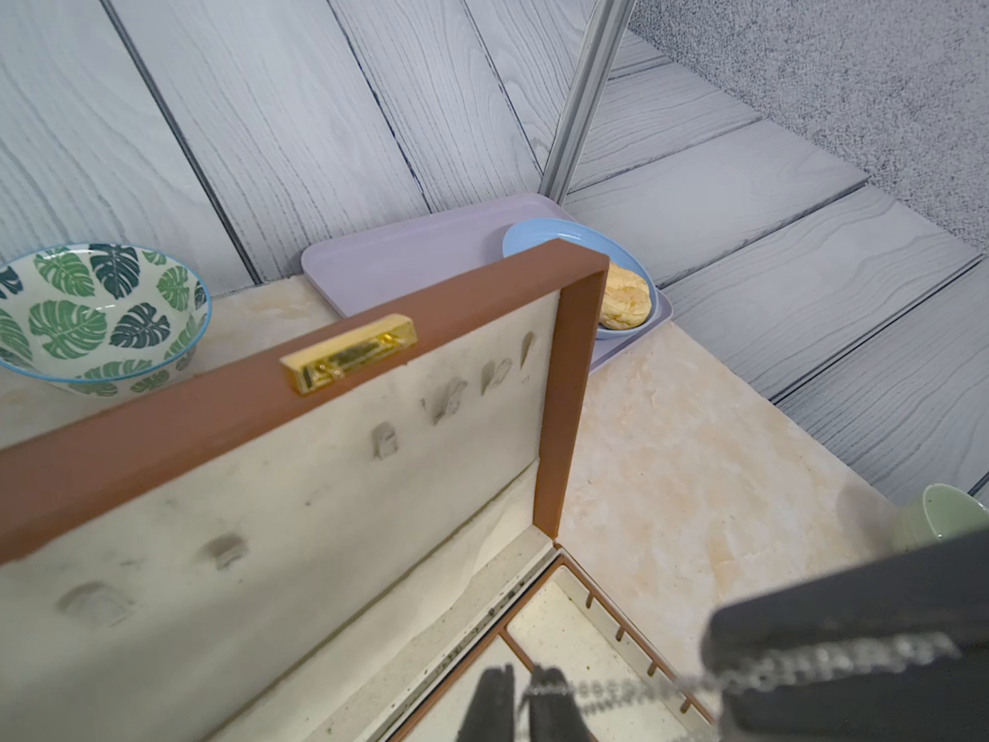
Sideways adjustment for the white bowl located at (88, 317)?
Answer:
Roughly 30 centimetres left.
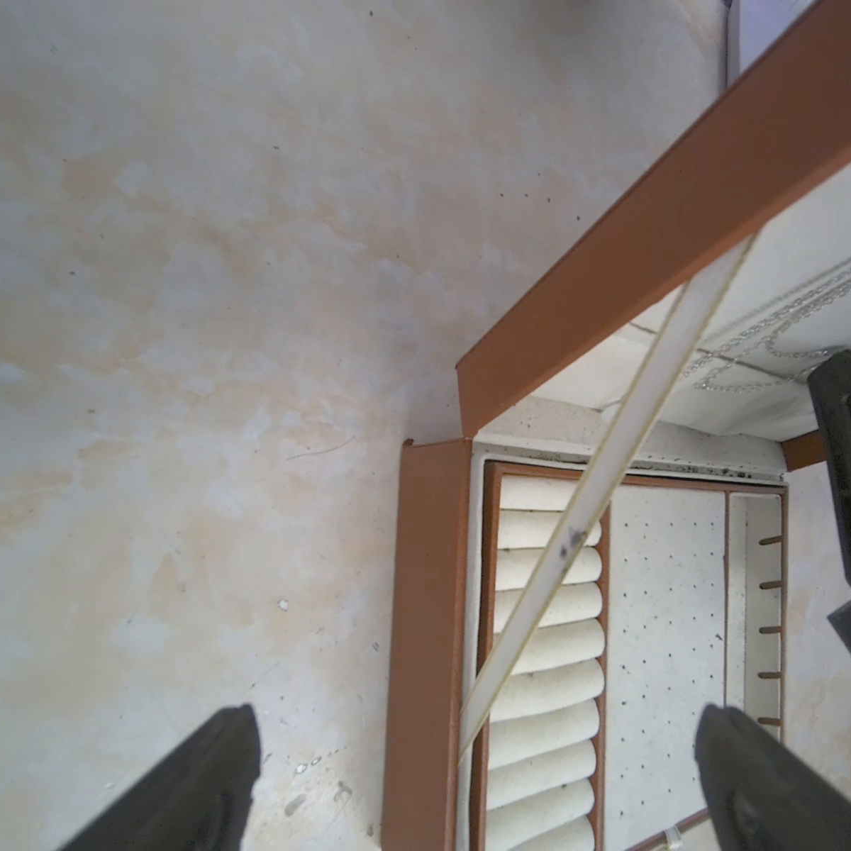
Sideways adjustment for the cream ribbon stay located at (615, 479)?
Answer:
Roughly 4 centimetres right.
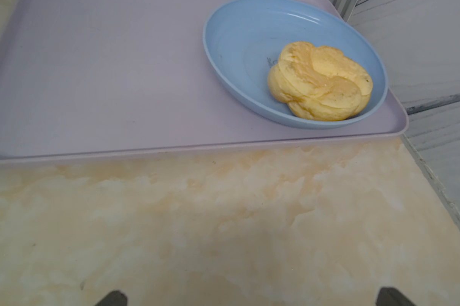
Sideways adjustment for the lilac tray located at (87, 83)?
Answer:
Roughly 14 centimetres left.
